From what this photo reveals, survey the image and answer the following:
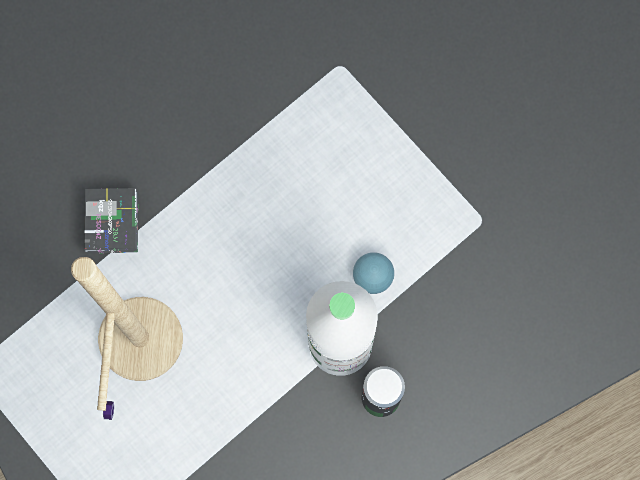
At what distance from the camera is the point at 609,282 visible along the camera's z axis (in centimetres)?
207.1

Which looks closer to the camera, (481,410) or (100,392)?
(100,392)

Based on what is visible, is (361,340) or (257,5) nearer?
(361,340)

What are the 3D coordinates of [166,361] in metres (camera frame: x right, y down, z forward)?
(-0.210, 0.167, 2.036)

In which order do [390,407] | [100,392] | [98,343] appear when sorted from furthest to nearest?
[98,343]
[390,407]
[100,392]

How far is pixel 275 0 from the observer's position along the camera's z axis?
7.099 ft

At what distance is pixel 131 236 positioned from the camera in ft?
6.753

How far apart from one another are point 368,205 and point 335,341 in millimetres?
344

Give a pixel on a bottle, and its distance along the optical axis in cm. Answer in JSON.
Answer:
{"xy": [341, 327], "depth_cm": 178.0}

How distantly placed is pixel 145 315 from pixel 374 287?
1.045 ft

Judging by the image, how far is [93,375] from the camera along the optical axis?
2.046 m

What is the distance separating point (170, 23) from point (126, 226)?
0.315 m

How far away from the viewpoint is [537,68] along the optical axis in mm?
2139

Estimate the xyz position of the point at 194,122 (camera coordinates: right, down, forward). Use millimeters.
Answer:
(-180, -168, 2125)

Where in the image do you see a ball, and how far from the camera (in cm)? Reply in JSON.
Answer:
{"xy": [373, 272], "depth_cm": 201.7}

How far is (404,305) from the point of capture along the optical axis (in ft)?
6.777

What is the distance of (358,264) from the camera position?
2.030 m

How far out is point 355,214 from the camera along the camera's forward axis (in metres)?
2.093

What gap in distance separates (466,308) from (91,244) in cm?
52.8
